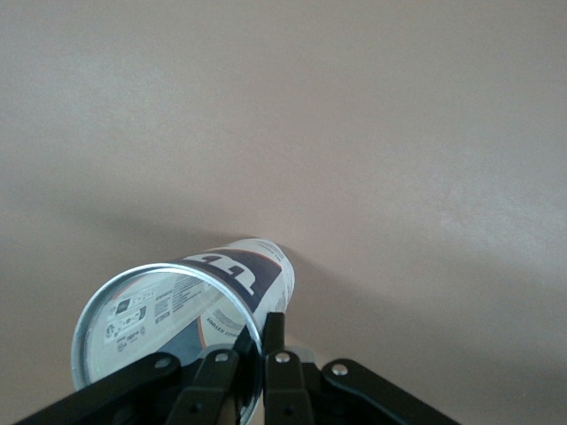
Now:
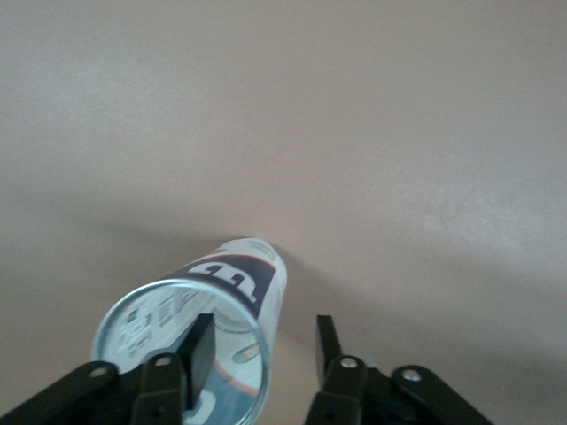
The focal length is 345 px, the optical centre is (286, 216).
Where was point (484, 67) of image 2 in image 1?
[503, 56]
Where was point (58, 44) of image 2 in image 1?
[59, 38]
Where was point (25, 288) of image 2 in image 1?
[28, 289]
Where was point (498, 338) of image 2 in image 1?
[518, 342]
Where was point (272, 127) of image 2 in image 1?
[280, 121]
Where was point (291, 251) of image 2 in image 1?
[300, 250]
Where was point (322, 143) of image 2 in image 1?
[331, 138]
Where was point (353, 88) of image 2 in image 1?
[364, 79]
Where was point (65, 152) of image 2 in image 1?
[67, 150]
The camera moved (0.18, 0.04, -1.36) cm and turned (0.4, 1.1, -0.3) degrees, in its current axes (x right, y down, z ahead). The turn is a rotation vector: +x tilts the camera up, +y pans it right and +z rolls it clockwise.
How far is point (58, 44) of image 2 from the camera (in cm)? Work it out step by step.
Same point in image 1: (59, 38)
Lens distortion: small
Corrected for the turn = (59, 38) rotated by (-0.4, -1.1, 0.3) degrees = (51, 38)
Shift in x = 51 - 58 = -7 px, too small to triangulate
Depth by eye: about 34.9 cm
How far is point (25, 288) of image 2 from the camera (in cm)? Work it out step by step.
Same point in image 1: (28, 289)
Lens distortion: small
Corrected for the turn = (28, 289) rotated by (-0.4, -1.1, 0.3) degrees = (17, 291)
Shift in x = 17 - 25 = -8 px, too small to triangulate
Depth by eye: about 35.7 cm
